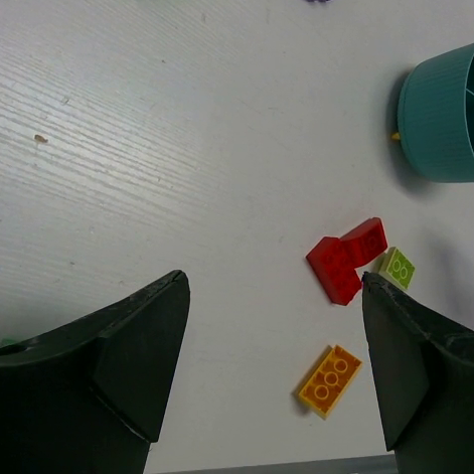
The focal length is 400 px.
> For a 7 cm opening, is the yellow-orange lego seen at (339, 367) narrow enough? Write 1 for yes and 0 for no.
1
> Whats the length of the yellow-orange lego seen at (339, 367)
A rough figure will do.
6 cm end to end.
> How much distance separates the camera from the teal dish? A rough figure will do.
It's roughly 38 cm from the lens.
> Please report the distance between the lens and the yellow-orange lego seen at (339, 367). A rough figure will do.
The depth is 39 cm.
